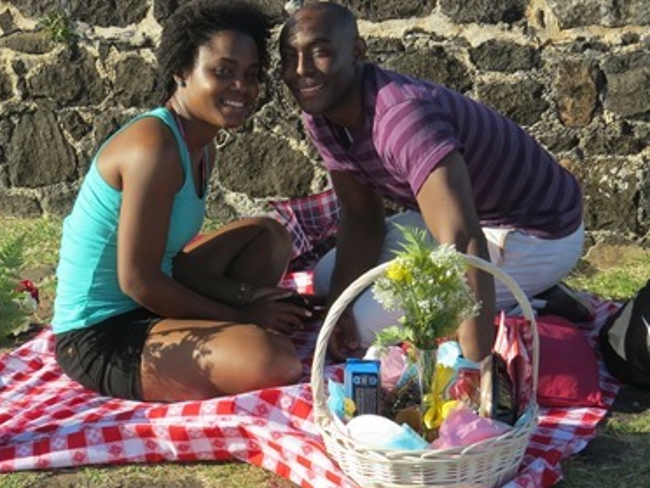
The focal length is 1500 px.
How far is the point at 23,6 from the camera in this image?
5906 mm

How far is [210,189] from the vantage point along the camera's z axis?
5.96 m

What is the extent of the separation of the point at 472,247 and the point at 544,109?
1609 mm

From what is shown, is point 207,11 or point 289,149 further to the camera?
point 289,149

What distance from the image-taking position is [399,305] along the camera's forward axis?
3.67 m

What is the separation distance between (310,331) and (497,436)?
1.39 metres

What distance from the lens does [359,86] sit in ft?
14.3

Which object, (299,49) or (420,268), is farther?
(299,49)

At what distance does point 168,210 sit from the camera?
4221 mm

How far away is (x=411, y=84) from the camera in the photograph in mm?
4340

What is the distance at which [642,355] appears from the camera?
14.4ft

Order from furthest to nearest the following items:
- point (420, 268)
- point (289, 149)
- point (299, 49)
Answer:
point (289, 149), point (299, 49), point (420, 268)

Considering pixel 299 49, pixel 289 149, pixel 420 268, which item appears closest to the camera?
pixel 420 268

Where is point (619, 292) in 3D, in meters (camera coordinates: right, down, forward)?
(1.03, 0.17, 5.28)

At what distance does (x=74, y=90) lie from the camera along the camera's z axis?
5951 millimetres

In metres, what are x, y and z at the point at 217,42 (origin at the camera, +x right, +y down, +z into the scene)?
(-0.31, -0.58, 4.31)

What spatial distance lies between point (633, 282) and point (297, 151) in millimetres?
1381

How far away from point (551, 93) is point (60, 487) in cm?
247

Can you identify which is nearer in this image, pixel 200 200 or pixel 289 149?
pixel 200 200

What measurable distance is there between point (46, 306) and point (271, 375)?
1.38 m

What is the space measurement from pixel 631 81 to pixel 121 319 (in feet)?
6.86

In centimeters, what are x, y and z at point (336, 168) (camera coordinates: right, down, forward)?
(4, -23, 467)

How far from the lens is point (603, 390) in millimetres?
4410
